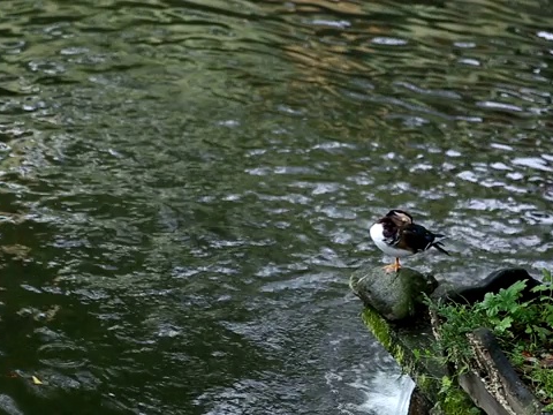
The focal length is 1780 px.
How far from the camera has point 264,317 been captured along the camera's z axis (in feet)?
49.6

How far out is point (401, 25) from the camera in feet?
102

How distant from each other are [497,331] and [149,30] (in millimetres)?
18324

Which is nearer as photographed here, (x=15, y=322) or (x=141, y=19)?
(x=15, y=322)

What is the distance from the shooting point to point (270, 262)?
1669 cm

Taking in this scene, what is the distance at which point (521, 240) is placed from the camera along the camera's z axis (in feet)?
60.0

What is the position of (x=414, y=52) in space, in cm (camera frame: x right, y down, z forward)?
(220, -247, 2847)

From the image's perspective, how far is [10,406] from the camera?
12.5 m

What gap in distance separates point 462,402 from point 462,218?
8259 mm

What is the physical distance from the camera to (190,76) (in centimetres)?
2487

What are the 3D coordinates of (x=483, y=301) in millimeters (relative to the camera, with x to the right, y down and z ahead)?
(1284, 583, 11072)

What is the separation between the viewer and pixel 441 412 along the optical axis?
429 inches

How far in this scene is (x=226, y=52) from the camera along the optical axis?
1057 inches

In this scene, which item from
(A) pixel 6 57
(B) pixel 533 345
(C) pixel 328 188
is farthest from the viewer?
(A) pixel 6 57

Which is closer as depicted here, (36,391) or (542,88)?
(36,391)

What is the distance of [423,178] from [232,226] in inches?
136

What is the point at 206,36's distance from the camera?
1106 inches

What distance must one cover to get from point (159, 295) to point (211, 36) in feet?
43.3

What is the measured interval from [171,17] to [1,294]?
15042 mm

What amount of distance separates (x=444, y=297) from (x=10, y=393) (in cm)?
337

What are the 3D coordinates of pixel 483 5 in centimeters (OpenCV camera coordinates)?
(396, -387, 3415)

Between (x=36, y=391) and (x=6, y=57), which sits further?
(x=6, y=57)

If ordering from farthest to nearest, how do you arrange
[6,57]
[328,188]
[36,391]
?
[6,57]
[328,188]
[36,391]
